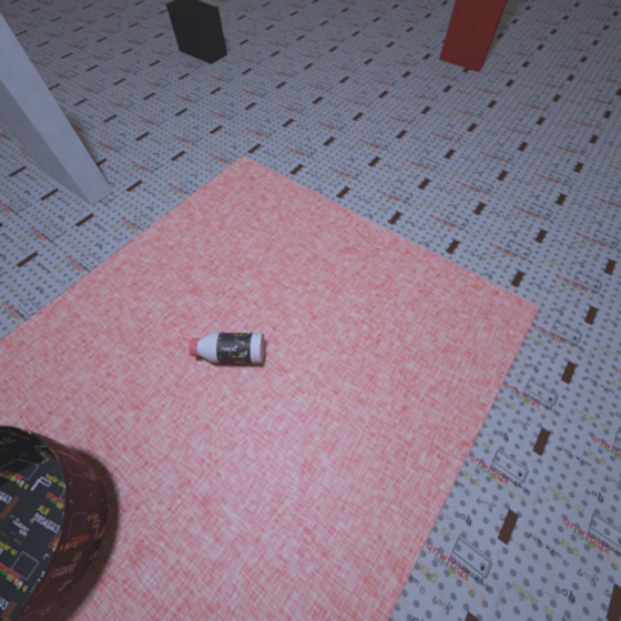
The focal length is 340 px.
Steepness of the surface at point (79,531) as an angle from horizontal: 86 deg
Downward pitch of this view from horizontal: 60 deg
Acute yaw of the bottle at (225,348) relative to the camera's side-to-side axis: 1 deg
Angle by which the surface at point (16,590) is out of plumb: 90 deg
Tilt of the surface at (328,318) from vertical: 90 deg
